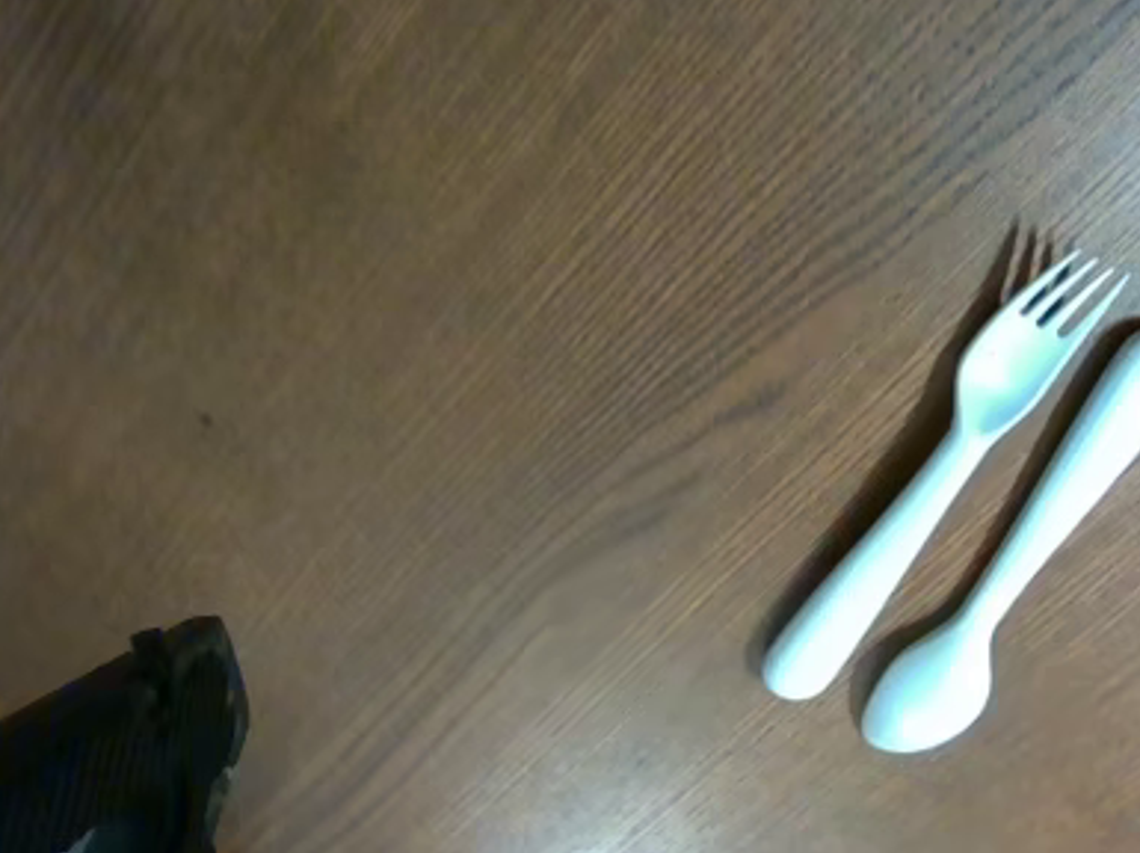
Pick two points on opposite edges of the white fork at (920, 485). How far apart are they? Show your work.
True size ≈ 15.6 cm
Edge pixels: (770, 689), (1088, 261)
Apparent size = √((1088 - 770)² + (689 - 261)²) = 533 px
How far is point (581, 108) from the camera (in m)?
0.237
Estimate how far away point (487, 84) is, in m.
0.235
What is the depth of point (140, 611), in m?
0.291
